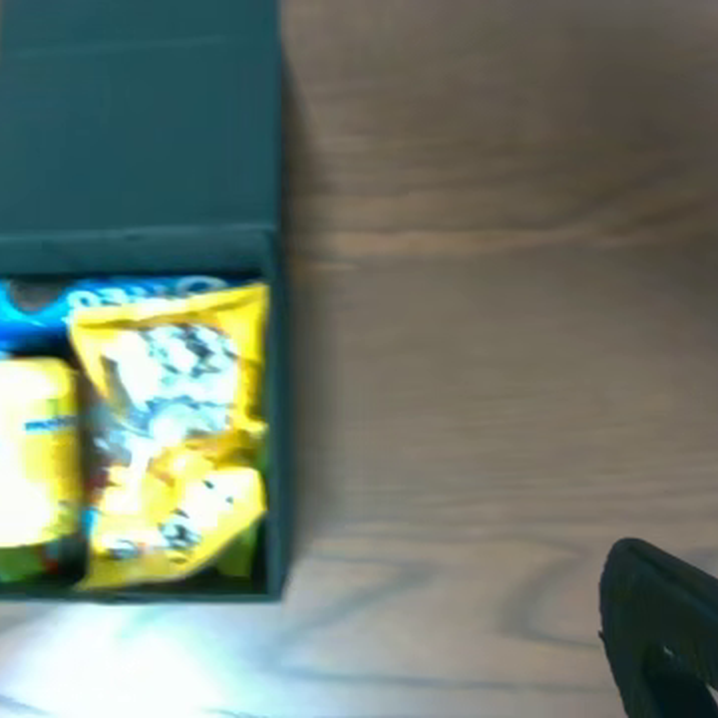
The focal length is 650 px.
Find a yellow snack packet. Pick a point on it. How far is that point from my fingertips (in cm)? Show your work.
Where the fingertips would meet: pixel (274, 593), depth ≈ 9.5 cm
Yellow snack packet: pixel (168, 350), depth ≈ 34.1 cm
Forward = object depth - fingertip depth = 34.1 - 9.5 = 24.6 cm
Right of the fingertips ≈ -5.6 cm
Down from the fingertips ≈ -3.8 cm
Straight-line distance = √(forward² + right² + down²) = √(24.6² + (-5.6)² + (-3.8)²) = 25.5 cm
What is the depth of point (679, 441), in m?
0.371
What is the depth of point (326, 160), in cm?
41.6
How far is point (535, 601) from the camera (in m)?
0.363
